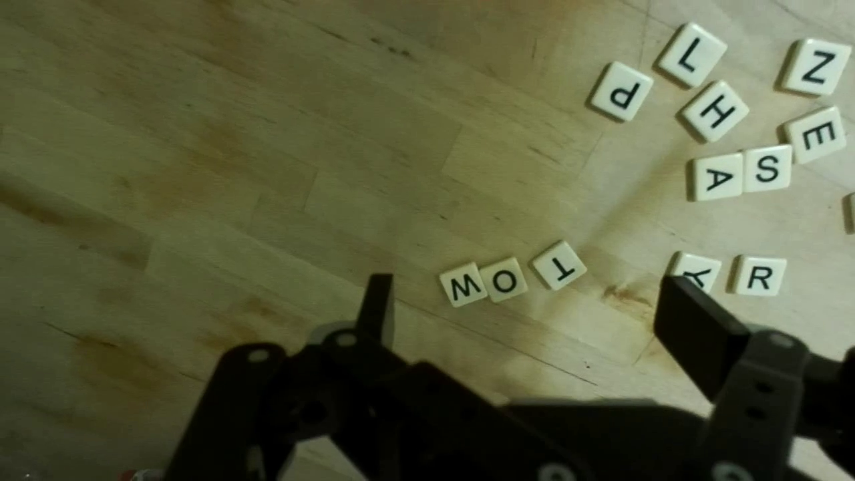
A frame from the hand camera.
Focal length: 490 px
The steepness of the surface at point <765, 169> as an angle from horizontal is 2 deg.
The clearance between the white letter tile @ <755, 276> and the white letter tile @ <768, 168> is 0.031 meters.
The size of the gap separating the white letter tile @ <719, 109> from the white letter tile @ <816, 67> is 0.014 meters.
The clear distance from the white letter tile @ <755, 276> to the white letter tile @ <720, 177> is 0.030 meters.
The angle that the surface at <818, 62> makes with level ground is 1 deg.
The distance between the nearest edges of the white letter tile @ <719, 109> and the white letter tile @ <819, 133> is 0.017 meters.
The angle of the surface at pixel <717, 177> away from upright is 89 deg.
